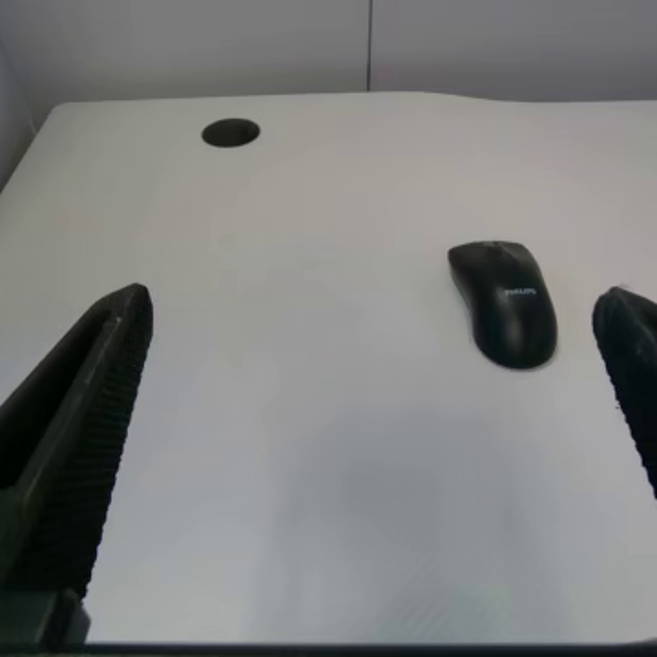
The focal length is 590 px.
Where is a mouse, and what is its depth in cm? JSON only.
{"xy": [495, 271], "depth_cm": 39.9}
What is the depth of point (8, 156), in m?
0.601
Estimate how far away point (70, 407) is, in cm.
8.9
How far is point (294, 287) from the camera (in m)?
0.439
